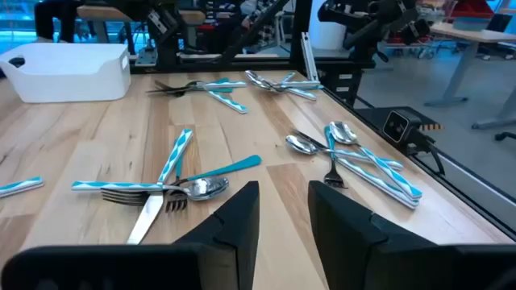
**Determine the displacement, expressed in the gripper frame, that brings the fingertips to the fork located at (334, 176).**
right: 3.5 inches / down: 4.1 inches / forward: 8.9 inches

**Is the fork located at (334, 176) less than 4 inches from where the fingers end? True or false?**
false

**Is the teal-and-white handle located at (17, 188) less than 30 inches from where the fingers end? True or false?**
true

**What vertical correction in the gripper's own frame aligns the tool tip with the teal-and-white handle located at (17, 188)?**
down: 3.5 inches

